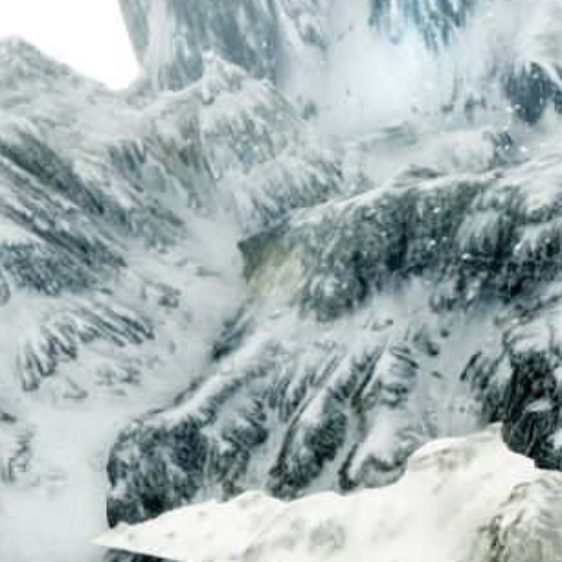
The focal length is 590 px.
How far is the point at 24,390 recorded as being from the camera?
15.0 meters

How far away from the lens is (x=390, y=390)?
1012 centimetres

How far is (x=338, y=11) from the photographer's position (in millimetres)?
30990

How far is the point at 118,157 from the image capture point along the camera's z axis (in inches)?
841

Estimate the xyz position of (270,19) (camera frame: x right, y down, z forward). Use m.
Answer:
(-0.25, -13.26, 32.70)

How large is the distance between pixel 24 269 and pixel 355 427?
1029cm

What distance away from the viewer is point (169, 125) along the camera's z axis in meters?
22.2

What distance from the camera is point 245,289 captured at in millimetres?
18197

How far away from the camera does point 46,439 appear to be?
45.9 ft

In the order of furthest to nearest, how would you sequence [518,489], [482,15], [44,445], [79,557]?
[482,15], [44,445], [79,557], [518,489]

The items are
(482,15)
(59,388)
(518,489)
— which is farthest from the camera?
(482,15)

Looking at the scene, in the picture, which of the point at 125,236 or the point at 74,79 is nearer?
the point at 125,236

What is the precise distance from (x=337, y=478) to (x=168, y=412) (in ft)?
16.9

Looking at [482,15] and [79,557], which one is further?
[482,15]

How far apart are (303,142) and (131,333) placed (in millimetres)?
9073

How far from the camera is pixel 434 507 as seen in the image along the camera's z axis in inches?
303

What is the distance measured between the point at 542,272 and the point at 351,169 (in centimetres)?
1201

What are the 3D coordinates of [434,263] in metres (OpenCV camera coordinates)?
(3.19, -0.31, 11.88)

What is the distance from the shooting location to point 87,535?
12.1 metres

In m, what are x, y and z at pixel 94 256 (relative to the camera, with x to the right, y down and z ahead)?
(-5.05, -0.54, 17.27)

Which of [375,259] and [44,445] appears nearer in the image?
[375,259]

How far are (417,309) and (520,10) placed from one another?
1712cm

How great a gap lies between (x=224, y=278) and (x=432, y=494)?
38.7ft
